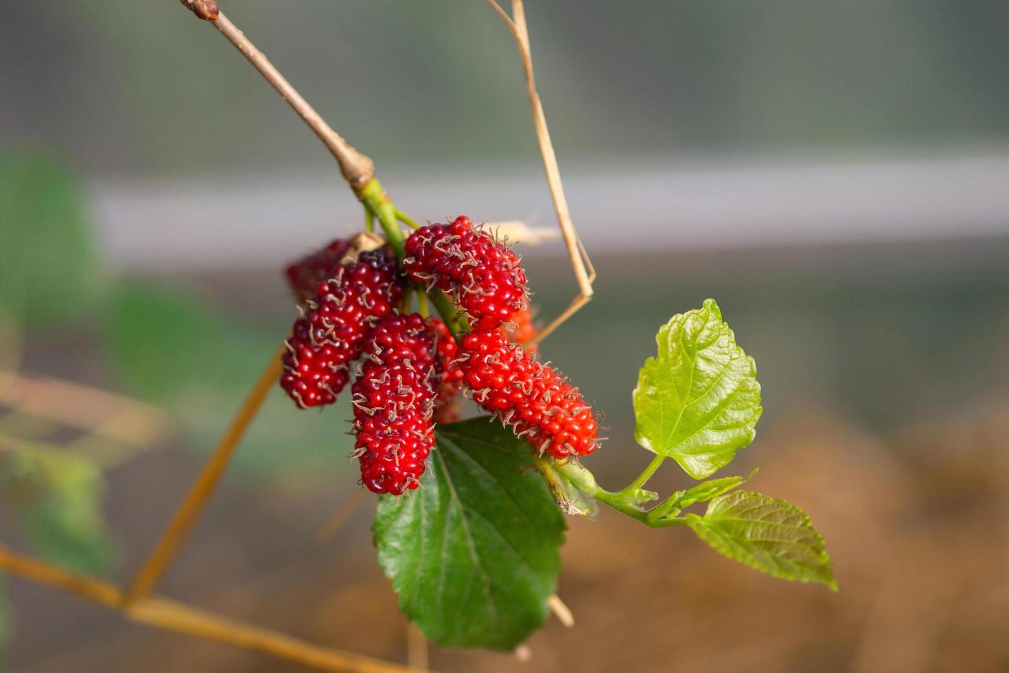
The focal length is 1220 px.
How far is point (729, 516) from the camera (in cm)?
16.0
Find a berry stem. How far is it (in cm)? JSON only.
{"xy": [296, 101], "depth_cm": 15.7}
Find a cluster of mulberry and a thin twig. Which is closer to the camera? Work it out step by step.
Cluster of mulberry: pixel (426, 350), depth ≈ 16.3 cm
Thin twig: pixel (204, 484), depth ≈ 20.1 cm
Depths: 16.3 < 20.1
Closer to the camera: cluster of mulberry
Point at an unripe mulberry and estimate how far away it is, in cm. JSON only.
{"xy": [395, 402], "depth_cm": 15.8}
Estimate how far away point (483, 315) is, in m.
0.16
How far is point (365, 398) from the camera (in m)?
0.16
